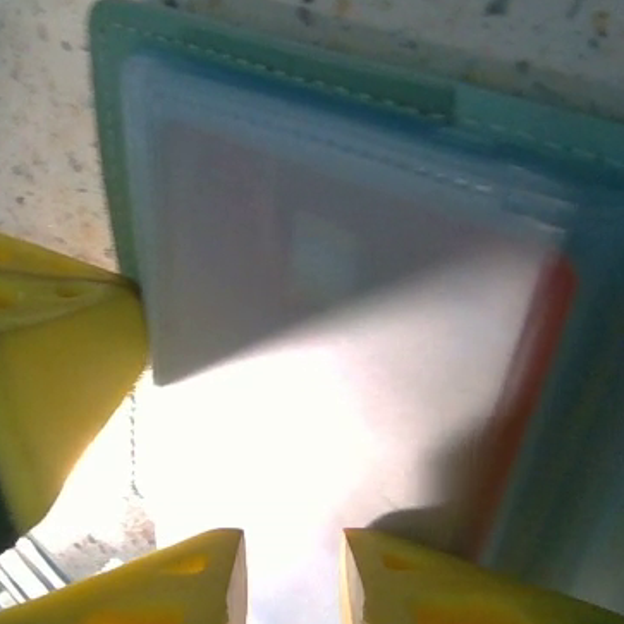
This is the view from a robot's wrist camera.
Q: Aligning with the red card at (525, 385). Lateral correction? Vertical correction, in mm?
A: right by 23 mm, up by 36 mm
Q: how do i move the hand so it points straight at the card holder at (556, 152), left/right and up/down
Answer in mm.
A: right by 26 mm, up by 57 mm
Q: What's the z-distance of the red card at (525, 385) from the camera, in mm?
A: 67 mm
